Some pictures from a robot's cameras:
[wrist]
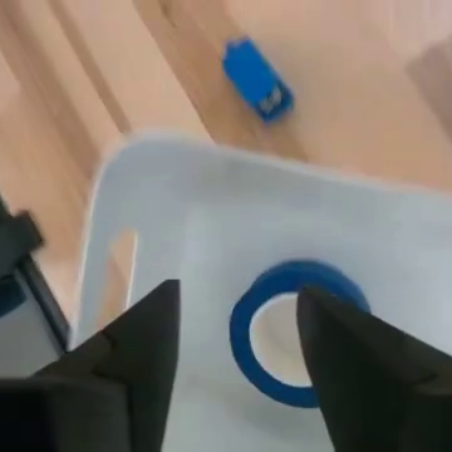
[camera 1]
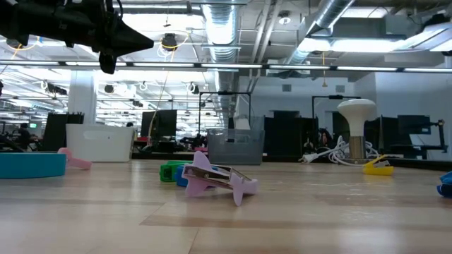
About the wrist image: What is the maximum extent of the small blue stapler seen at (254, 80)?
around 4.1 cm
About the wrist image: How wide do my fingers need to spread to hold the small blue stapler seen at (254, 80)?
around 1.9 cm
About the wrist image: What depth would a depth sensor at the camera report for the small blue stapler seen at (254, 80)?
around 17.8 cm
